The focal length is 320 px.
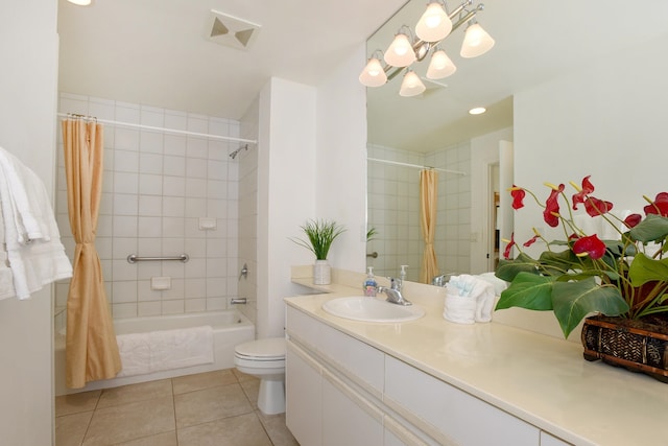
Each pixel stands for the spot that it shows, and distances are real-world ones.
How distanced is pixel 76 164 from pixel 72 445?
173 centimetres

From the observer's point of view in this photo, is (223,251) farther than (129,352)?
Yes

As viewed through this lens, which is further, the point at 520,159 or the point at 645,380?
the point at 520,159

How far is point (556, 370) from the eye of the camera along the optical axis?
2.54 ft

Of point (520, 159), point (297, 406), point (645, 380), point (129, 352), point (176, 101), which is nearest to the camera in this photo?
point (645, 380)

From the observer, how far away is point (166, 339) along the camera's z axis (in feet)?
8.16

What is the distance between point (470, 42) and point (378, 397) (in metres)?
1.41

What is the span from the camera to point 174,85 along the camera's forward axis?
8.39 ft

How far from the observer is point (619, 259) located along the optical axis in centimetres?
80

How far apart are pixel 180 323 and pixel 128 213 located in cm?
112

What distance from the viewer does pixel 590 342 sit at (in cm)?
80

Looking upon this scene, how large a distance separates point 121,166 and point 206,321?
1637 mm

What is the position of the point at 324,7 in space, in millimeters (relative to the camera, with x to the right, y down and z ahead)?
(-53, -1142, 1693)

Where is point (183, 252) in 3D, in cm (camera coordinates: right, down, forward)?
(-148, 29, 313)

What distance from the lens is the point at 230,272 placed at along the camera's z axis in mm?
3312

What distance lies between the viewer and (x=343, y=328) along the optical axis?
117cm

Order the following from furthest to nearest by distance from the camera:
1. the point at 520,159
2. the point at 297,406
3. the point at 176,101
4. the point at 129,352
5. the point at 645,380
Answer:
the point at 176,101 > the point at 129,352 > the point at 297,406 > the point at 520,159 > the point at 645,380

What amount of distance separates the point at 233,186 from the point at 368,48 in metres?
2.01

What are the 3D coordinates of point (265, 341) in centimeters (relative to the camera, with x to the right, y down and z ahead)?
(-46, 79, 215)

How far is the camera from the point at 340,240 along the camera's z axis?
2248 mm

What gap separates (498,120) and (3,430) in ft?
6.82

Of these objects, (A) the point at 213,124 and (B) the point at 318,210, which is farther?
(A) the point at 213,124

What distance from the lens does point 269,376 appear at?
193cm
